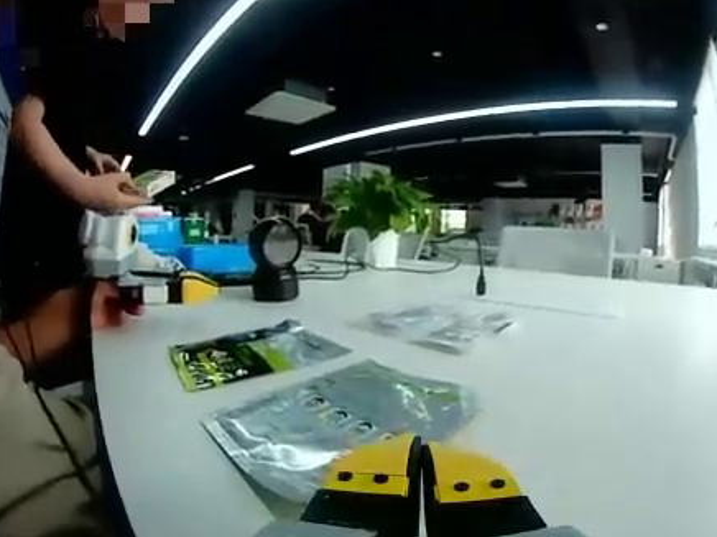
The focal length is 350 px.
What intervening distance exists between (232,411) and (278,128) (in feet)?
17.896

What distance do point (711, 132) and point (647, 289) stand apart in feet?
10.325

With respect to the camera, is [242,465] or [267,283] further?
[267,283]

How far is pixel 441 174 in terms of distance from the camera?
5.336 metres

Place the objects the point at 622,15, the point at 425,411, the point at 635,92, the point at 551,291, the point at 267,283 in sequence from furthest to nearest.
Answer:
the point at 635,92
the point at 622,15
the point at 551,291
the point at 267,283
the point at 425,411

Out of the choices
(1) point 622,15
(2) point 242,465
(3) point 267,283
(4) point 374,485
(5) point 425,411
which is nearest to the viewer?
(4) point 374,485

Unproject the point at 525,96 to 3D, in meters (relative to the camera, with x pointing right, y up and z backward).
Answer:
(1.858, 2.070, -3.388)

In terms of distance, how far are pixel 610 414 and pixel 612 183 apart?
5.674m

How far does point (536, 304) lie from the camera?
52.0 cm

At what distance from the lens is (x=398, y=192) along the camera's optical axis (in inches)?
41.01

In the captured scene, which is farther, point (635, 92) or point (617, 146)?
point (617, 146)

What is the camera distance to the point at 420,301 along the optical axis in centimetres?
57.6

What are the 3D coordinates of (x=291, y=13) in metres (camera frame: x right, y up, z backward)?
(-0.725, 2.214, -2.446)

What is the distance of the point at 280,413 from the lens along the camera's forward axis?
0.204m

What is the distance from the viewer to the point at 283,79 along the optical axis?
3619 mm

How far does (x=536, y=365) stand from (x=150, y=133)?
6.488 metres

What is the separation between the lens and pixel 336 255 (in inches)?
57.94

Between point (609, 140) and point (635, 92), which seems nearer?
point (635, 92)

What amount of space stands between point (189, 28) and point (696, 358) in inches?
153.39

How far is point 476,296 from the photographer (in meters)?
0.607

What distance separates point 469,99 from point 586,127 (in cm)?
193.1

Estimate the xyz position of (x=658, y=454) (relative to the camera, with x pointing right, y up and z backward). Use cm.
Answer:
(15.1, -10.2, -11.2)

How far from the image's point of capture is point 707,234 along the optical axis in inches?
79.98
